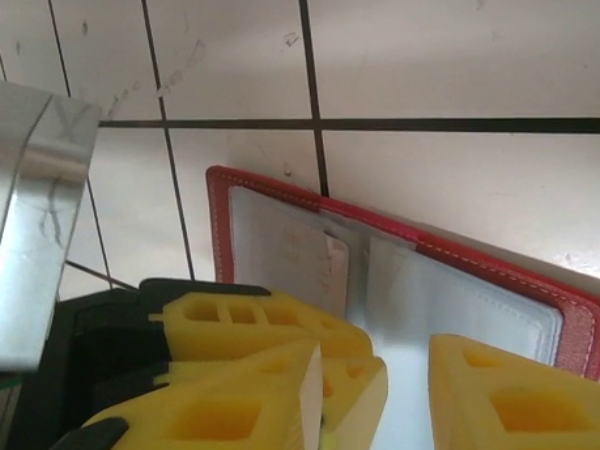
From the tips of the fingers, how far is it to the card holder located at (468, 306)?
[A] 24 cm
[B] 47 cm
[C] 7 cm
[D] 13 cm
C
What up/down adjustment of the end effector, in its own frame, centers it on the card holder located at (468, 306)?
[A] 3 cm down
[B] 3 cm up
A
